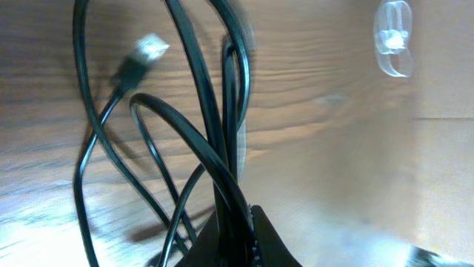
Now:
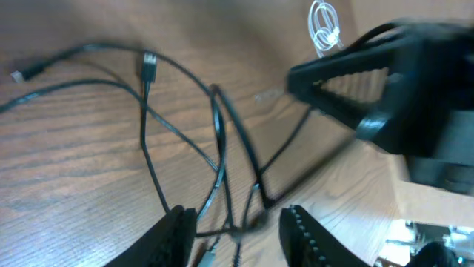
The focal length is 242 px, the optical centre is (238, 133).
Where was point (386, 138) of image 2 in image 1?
moved
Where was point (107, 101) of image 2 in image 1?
[162, 86]
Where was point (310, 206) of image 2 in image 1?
[347, 229]
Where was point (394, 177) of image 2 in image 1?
[419, 200]
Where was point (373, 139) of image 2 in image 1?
moved
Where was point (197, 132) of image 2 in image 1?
[255, 136]
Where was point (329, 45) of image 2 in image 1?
[388, 49]
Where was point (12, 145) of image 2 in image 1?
[36, 136]
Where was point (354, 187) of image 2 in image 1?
[385, 209]
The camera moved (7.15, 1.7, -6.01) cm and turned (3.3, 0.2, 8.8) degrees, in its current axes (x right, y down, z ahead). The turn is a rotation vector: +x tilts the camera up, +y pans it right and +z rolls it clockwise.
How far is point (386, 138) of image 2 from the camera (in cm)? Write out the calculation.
Same point in image 1: it moved, so can't triangulate
Estimated depth: about 13.6 cm
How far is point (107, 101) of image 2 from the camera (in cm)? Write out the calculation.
Same point in image 1: (162, 86)
Lens distortion: small
With the camera's turn undone = (162, 86) rotated by (-3.3, -0.2, -8.8) degrees = (156, 112)
Parallax in x = 156 - 107 = 49 px
Pixels from centre = 156 - 238 = -82 px
Depth = (focal length * move right - pixels from centre * move ahead) / parallax = (242 * 7.15 - (-82) * (-6.01)) / 49 = (1730.3 - 492.82) / 49 = 1237.48 / 49 = 25.3 cm
